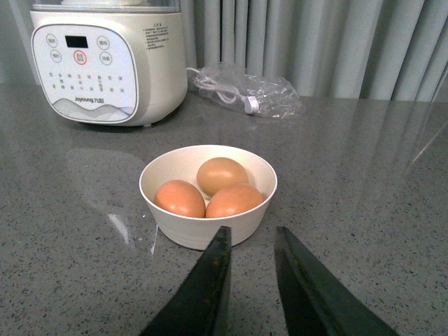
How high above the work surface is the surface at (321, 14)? Its height is 16.4 cm.
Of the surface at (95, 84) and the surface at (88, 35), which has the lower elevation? It's the surface at (95, 84).
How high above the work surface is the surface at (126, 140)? Its height is 0.0 cm.
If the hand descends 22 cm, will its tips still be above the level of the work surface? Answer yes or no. no
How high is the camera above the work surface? It's 17.8 cm up.
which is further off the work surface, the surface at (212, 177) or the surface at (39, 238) The surface at (212, 177) is higher.
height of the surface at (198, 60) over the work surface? Its height is 6.5 cm.
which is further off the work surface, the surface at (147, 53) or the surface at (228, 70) The surface at (147, 53) is higher.
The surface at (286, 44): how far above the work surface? It's 10.5 cm up.
